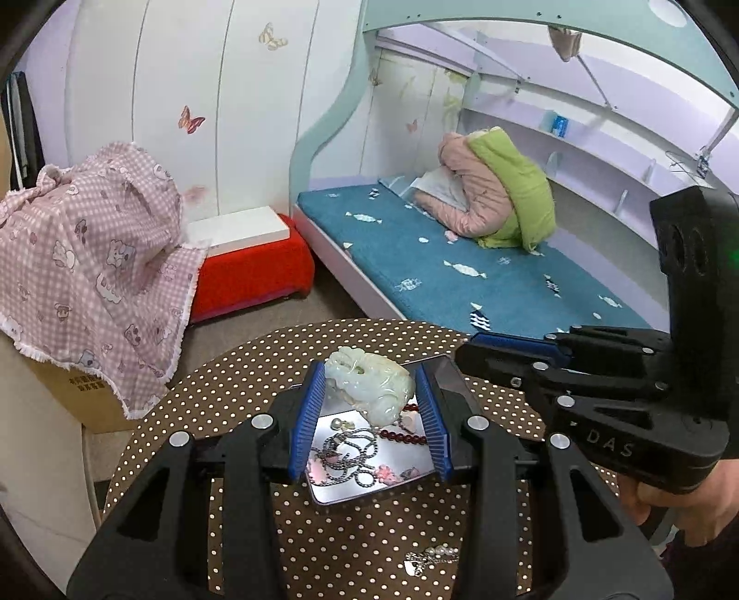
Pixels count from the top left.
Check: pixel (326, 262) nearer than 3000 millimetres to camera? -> yes
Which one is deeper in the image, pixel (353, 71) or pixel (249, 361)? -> pixel (353, 71)
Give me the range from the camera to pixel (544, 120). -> 1105 millimetres
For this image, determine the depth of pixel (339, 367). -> 122 millimetres
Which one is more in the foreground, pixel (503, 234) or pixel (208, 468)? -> pixel (208, 468)
